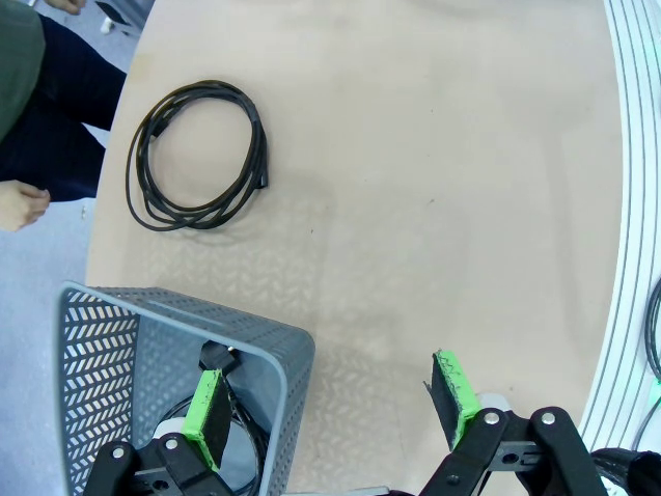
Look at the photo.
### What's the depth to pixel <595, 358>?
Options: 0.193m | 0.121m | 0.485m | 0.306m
0.306m

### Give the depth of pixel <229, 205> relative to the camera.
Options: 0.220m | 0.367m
0.367m

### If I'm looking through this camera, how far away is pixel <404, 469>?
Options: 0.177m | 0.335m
0.335m

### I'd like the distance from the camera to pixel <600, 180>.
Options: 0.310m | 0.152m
0.310m

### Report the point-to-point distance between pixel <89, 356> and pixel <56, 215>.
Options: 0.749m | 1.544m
1.544m

